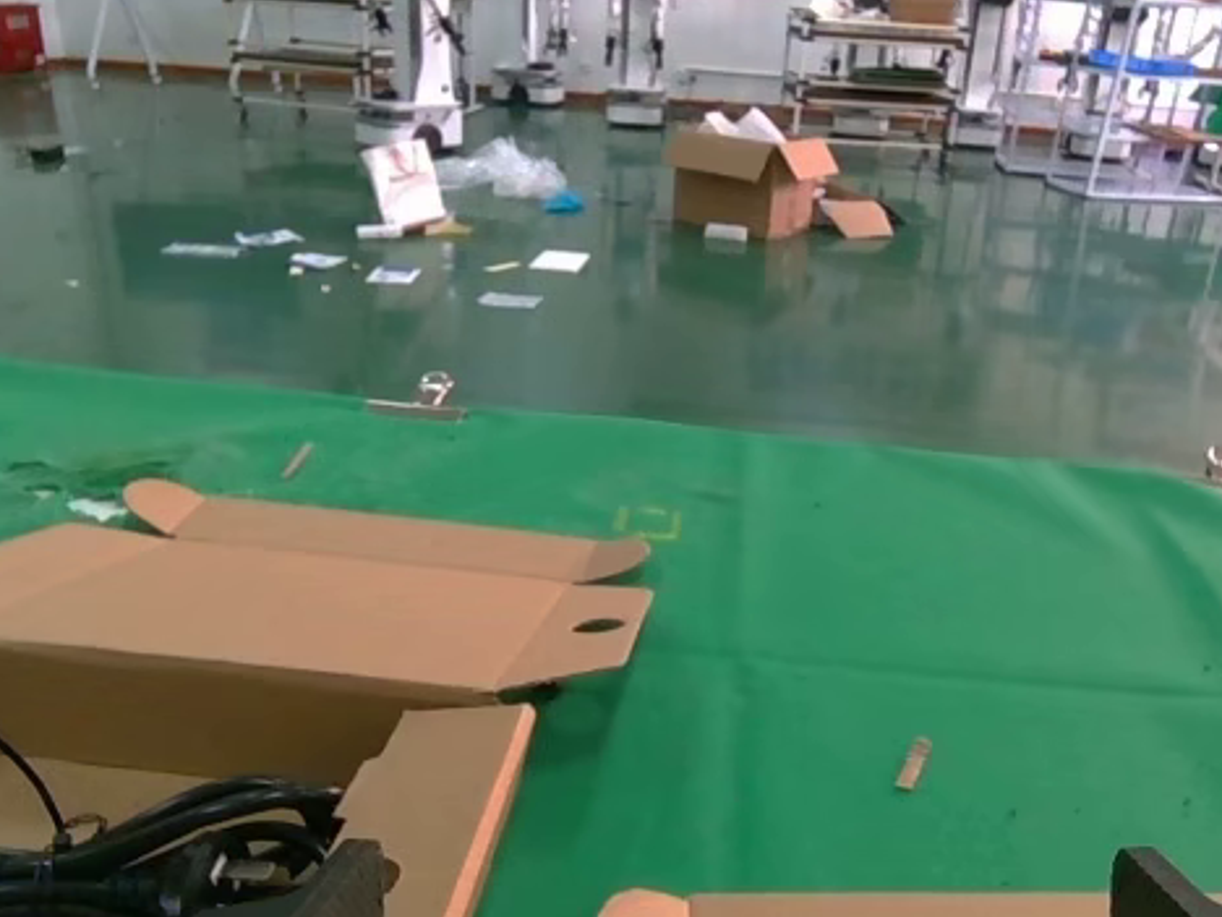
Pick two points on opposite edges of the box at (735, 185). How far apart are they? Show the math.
Physical size: about 55.7 cm
Edge pixels: (677, 181), (812, 191)
Size in the image = sqrt((812 - 677)^2 + (191 - 181)^2) = 135 px
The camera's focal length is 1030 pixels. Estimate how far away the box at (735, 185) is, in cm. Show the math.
Depth = focal length * physical size / size in the image = 1030 * 55.7 / 135 = 425.0 cm
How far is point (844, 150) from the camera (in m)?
5.532
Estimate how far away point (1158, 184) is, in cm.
508.7
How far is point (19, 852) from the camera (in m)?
0.343
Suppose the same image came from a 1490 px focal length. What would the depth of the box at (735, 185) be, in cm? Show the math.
Depth = focal length * physical size / size in the image = 1490 * 55.7 / 135 = 614.8 cm
